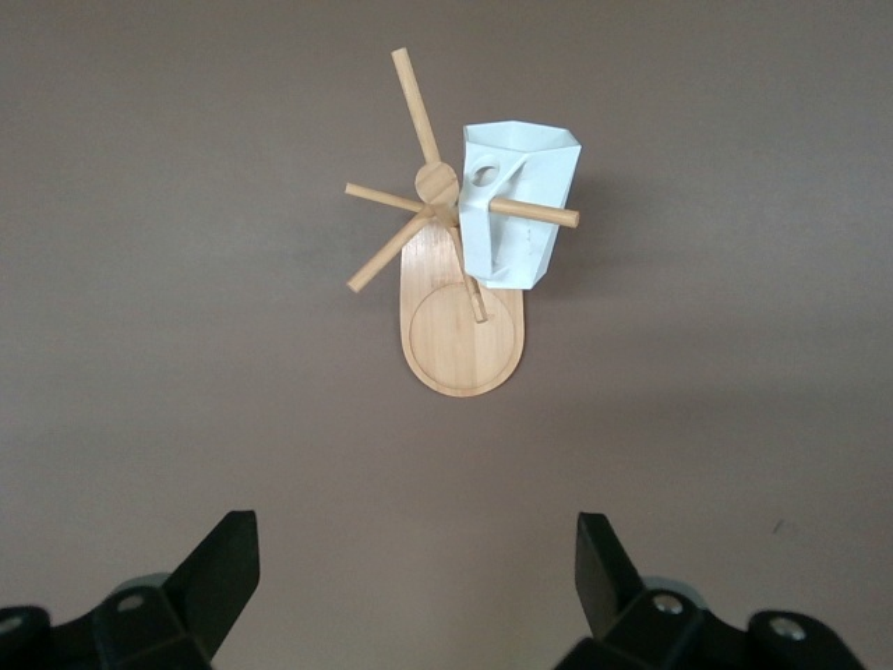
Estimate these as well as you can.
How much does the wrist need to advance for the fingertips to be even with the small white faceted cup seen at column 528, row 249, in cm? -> 21.6
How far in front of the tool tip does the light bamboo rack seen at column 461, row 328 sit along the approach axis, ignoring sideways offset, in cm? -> 44.4
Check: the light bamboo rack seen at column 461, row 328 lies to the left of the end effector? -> No.
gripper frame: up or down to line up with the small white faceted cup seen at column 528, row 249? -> up
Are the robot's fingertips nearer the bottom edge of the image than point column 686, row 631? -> No.
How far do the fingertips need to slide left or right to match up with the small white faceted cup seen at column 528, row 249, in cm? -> right 6.3
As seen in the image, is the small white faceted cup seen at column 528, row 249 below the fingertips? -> No.
